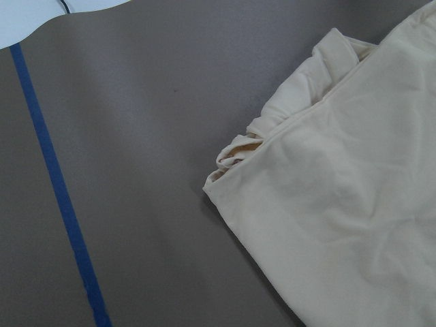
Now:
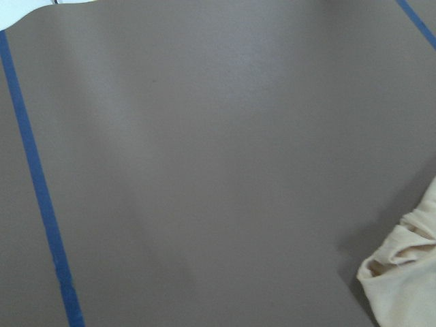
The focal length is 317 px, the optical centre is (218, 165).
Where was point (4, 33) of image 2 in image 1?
[19, 45]
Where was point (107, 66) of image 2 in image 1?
[127, 77]
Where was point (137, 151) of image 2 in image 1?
[162, 166]
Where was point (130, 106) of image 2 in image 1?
[153, 118]
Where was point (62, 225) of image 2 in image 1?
[89, 246]
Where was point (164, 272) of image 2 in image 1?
[197, 293]
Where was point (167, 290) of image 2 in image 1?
[201, 312]
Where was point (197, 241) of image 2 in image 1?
[230, 259]
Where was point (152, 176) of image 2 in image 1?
[179, 192]
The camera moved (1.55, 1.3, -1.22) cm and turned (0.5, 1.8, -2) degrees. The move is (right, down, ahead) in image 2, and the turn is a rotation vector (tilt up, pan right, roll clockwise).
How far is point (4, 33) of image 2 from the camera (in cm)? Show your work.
Match in image 1: (19, 45)
Lens distortion: small
Corrected for the turn = (19, 45) rotated by (-0.5, -1.8, 2) degrees = (10, 39)
Shift in x = 10 - 4 = 6 px, too small to triangulate
Estimated depth ≈ 31.2 cm
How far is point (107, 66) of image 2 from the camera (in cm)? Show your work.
Match in image 1: (127, 77)
Lens distortion: small
Corrected for the turn = (127, 77) rotated by (-0.5, -1.8, 2) degrees = (119, 76)
Shift in x = 119 - 107 = 12 px
Pixels from centre = 119 - 218 = -99 px
Depth = (focal length × move right - pixels from centre × move ahead) / shift = (317 × 1.55 - (-99) × (-1.22)) / 12 = (491.35 - 120.78) / 12 = 370.57 / 12 = 30.9 cm
